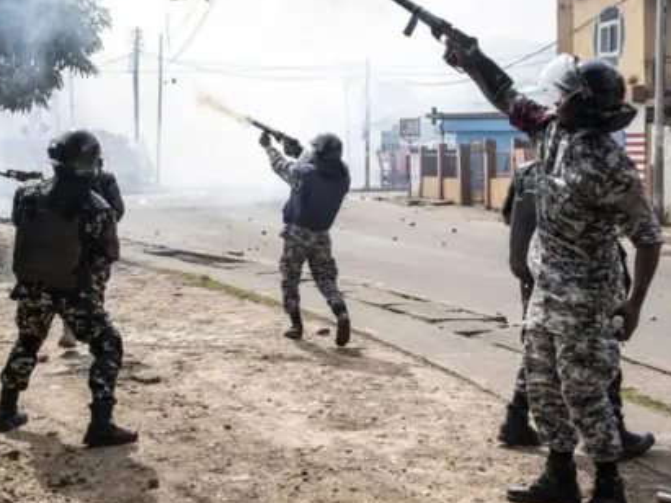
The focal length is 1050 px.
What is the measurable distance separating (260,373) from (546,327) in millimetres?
3094

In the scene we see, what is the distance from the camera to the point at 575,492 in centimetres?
431

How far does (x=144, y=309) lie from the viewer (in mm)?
9638

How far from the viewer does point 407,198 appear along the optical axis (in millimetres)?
34817

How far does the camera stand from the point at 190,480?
4.60 m

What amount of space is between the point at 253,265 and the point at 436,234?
741 centimetres

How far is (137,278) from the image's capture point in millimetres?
12044

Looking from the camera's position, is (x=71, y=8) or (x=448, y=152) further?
(x=448, y=152)

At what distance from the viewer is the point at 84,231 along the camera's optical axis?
5205mm

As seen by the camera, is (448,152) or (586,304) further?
(448,152)

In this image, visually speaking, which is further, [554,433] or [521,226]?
[521,226]

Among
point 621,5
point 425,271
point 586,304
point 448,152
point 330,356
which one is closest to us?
point 586,304

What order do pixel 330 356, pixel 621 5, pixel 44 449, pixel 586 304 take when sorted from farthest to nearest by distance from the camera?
pixel 621 5 → pixel 330 356 → pixel 44 449 → pixel 586 304

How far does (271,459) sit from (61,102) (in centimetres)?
7358

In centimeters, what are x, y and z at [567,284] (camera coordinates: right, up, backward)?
(88, -13, -404)

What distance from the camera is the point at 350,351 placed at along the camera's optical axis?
7.68 metres

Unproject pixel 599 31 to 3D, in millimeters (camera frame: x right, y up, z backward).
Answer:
(7090, 5896, -28470)

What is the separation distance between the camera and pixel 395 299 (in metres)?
10.8

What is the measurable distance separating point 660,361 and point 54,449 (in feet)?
15.4

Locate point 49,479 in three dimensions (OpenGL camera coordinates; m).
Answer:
(-1.26, -1.00, -4.57)

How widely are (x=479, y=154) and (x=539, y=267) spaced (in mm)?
27479

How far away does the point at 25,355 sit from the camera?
538cm

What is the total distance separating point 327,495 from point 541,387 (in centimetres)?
99
